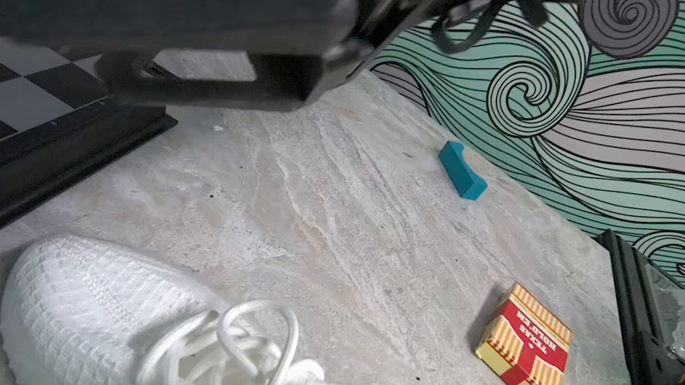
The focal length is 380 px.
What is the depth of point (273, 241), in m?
0.290
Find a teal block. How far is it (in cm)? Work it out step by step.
Location: (462, 175)
Endpoints: (444, 144), (478, 197)
Apparent size = sqrt((478 - 444)^2 + (197 - 144)^2) = 63 px
True size: about 8.1 cm
Depth = focal length * true size / apparent size = 380 * 8.1 / 63 = 48.9 cm
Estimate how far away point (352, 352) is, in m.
0.259
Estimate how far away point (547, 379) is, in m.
0.298
